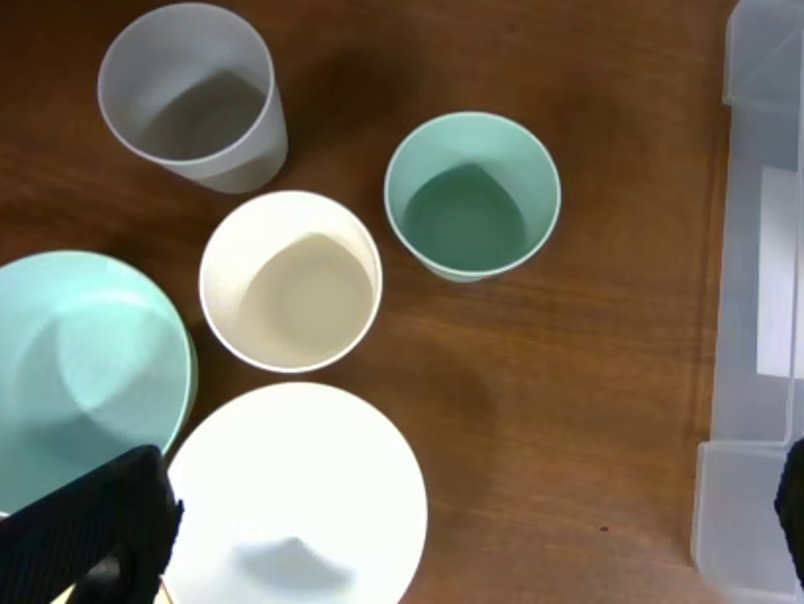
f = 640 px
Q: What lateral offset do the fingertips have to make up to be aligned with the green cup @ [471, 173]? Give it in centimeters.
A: Left by 0.7 centimetres.
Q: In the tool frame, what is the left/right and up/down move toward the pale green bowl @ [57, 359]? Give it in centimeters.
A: Left by 22.3 centimetres and down by 12.3 centimetres.
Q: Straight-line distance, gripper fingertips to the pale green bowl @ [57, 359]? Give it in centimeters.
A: Approximately 32.4 centimetres.
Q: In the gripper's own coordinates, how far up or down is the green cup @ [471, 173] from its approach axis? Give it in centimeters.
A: Down by 4.4 centimetres.
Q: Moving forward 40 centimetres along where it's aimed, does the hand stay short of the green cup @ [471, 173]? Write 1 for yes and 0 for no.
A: 0
